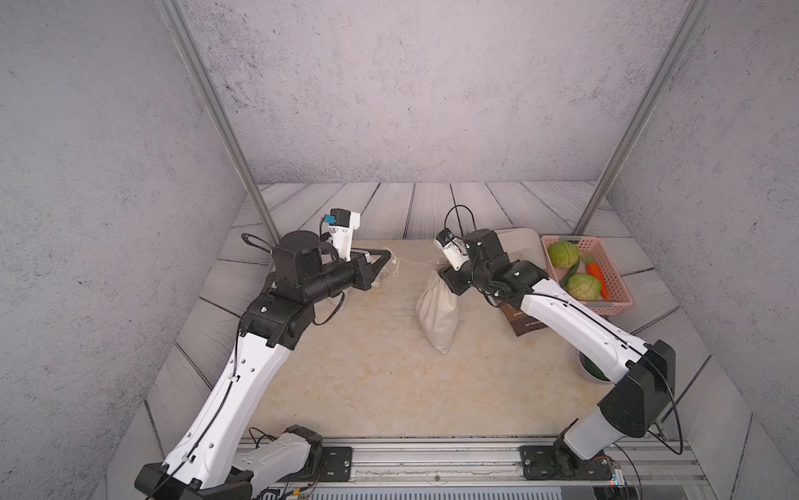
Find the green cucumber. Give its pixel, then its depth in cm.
(572, 269), 111.8 cm
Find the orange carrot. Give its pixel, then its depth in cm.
(593, 268), 110.4 cm
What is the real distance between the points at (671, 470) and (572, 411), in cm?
22.3
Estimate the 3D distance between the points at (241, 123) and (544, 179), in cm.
97.8
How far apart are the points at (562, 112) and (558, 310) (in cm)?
67.8
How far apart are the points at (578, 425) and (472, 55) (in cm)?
87.9
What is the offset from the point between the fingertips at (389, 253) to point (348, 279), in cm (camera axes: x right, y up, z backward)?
-6.7, -4.9, 8.1
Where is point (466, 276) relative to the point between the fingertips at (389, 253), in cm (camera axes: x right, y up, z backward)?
16.4, -4.8, -4.5
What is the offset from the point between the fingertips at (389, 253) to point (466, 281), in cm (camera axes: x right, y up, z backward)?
16.5, -6.0, -5.2
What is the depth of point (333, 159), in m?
1.02
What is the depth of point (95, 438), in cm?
54.6
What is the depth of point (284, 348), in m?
0.45
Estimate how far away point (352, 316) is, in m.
1.02
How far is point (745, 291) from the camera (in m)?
0.64
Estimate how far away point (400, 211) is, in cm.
116.5
